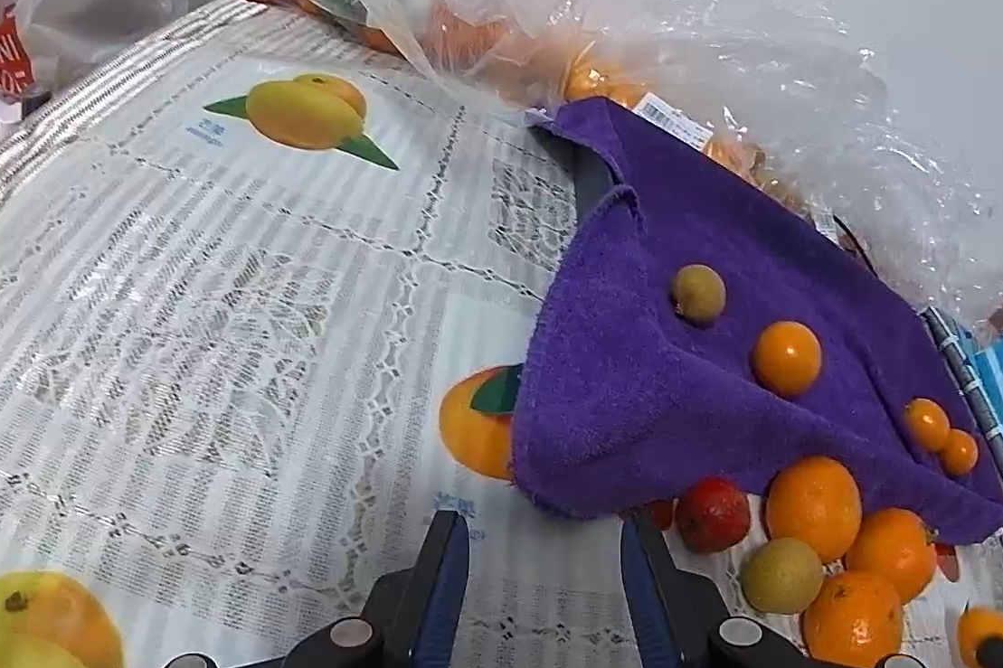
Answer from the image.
Q1. How wide is the small yellow-green fruit @ [696, 291] where the fingers would close on it?
A1. Edge to edge, the small yellow-green fruit @ [696, 291] spans 1.0 in.

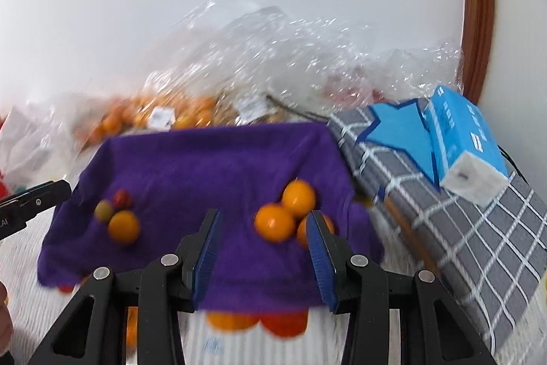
Q2. How wide is the small orange @ [273, 222] where the fingers would close on it?
A2. Edge to edge, the small orange @ [273, 222] spans 1.5 in.

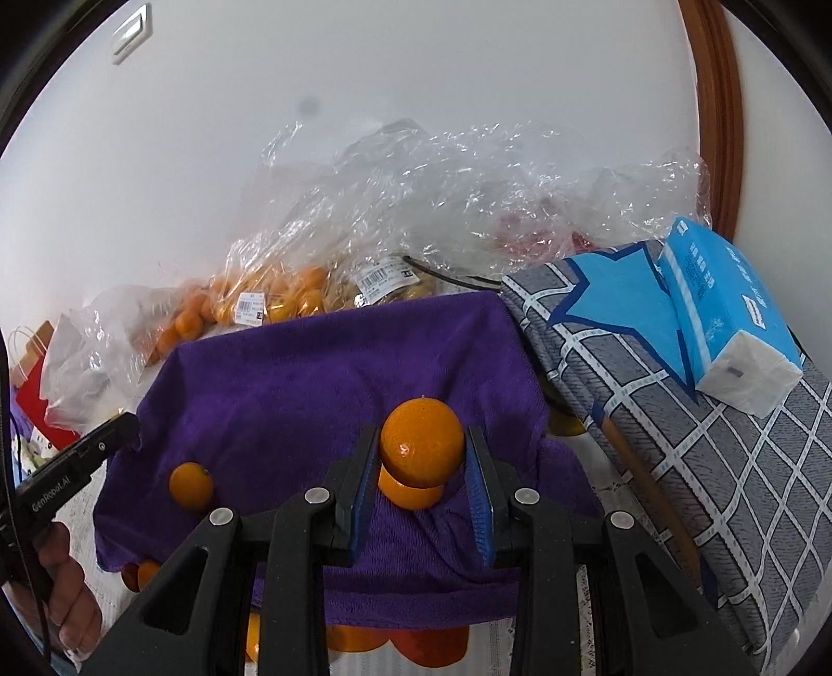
Q3. How wide is the large orange @ [423, 440] where the fingers would close on it?
A3. Edge to edge, the large orange @ [423, 440] spans 1.1 in.

